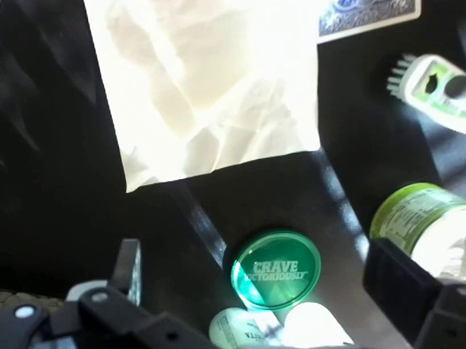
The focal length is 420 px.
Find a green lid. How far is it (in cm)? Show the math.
Location: (277, 266)
Endpoints: (238, 295), (314, 245)
Apparent size = √((314 - 238)² + (295 - 245)²) = 91 px
True size ≈ 8.5 cm
Distance from the camera = focal length · true size / apparent size = 420 · 8.5 / 91 = 39.2 cm
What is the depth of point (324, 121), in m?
0.35
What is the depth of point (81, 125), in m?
0.32
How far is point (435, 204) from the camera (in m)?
0.35
